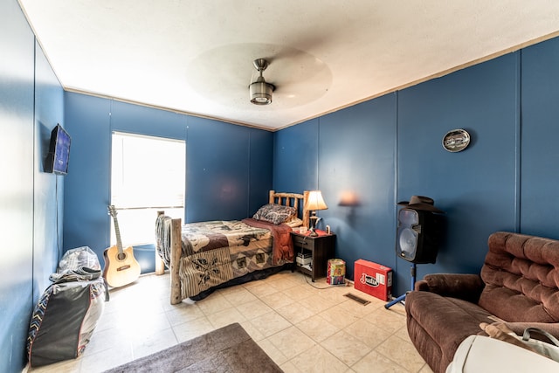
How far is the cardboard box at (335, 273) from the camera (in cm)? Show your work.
Endpoints: (336, 258), (336, 285)
Real size ≈ 38.2 cm
Size in the image = 285 - 258 = 27 px
Focal length ≈ 230 px
Depth = focal length * real size / size in the image = 230 * 38.2 / 27 = 325.4 cm
